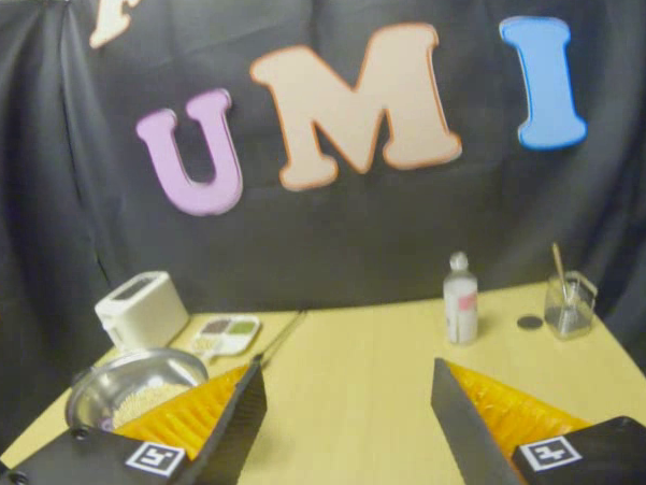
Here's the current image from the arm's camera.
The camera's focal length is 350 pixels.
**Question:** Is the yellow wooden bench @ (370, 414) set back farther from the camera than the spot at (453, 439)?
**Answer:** yes

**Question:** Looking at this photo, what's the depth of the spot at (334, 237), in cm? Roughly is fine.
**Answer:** 74 cm

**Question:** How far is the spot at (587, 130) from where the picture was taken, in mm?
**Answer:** 523 mm

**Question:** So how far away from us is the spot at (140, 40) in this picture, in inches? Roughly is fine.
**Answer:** 23 in

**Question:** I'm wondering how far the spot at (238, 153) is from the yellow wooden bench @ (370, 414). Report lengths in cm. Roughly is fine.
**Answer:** 61 cm

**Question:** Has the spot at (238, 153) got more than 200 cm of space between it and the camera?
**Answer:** no

